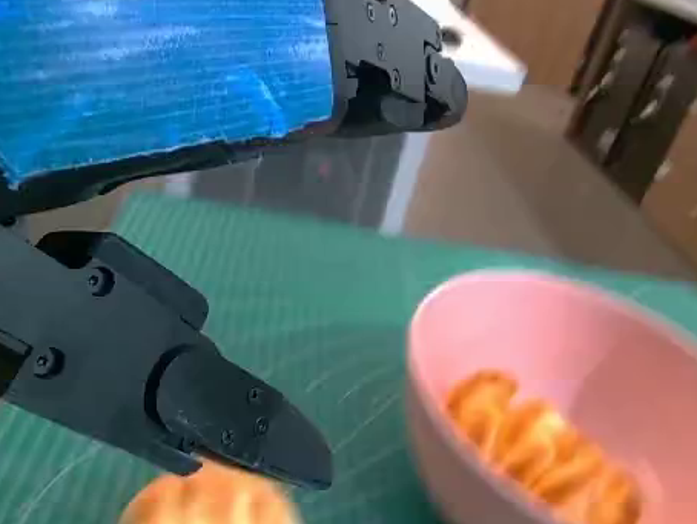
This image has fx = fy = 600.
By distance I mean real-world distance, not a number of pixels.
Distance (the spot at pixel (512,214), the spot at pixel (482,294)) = 75.7 inches
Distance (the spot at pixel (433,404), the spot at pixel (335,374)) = 5.8 inches
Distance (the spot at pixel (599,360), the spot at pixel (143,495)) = 11.3 inches
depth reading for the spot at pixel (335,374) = 16.1 inches
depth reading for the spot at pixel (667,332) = 14.6 inches
